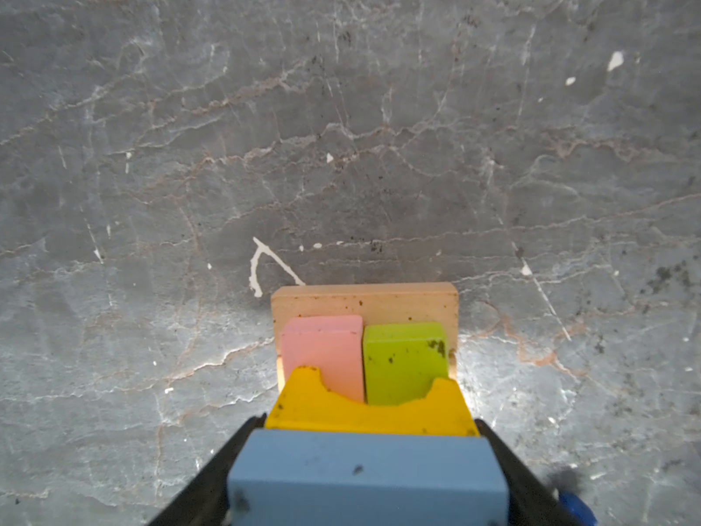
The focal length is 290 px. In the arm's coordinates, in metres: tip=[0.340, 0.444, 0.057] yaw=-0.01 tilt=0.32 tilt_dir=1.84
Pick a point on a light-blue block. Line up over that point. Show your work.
Light-blue block: at (304, 477)
Where the gripper would land: (367, 405)
Error right in the image ≈ -0.011 m
Error up in the image ≈ 0.012 m, after correcting for the viewing angle (in raw pixels, the point is below the landing spot)
Image right, in the arm's axes = (cos(yaw), sin(yaw)) = (cos(-0.01), sin(-0.01)) = (1.000, -0.010)
Image up, in the arm's axes = (-sin(yaw), cos(yaw)) = (0.010, 1.000)
Move = error right × image right + error up × image up = -0.011 × (1.000, -0.010) + 0.012 × (0.010, 1.000) = (-0.011, 0.012) m
New position = tip + move = (0.340, 0.444) + (-0.011, 0.012) = (0.329, 0.456) m
Length of the move = √((-0.011)² + 0.012²) = 0.016 m
Lined up before moving (within 0.02 m)? 0.016 < 0.02, so yes
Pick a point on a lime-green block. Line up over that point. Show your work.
Lime-green block: at (403, 349)
Where the gripper would land: (367, 405)
Error right in the image ≈ 0.013 m
Error up in the image ≈ 0.021 m
Image right, in the arm's axes = (cos(yaw), sin(yaw)) = (cos(-0.01), sin(-0.01)) = (1.000, -0.010)
Image up, in the arm's axes = (-sin(yaw), cos(yaw)) = (0.010, 1.000)
Move = error right × image right + error up × image up = 0.013 × (1.000, -0.010) + 0.021 × (0.010, 1.000) = (0.013, 0.021) m
New position = tip + move = (0.340, 0.444) + (0.013, 0.021) = (0.353, 0.465) m
Length of the move = √(0.013² + 0.021²) = 0.025 m
Lined up before moving (within 0.02 m)? 0.025 ≥ 0.02, so no
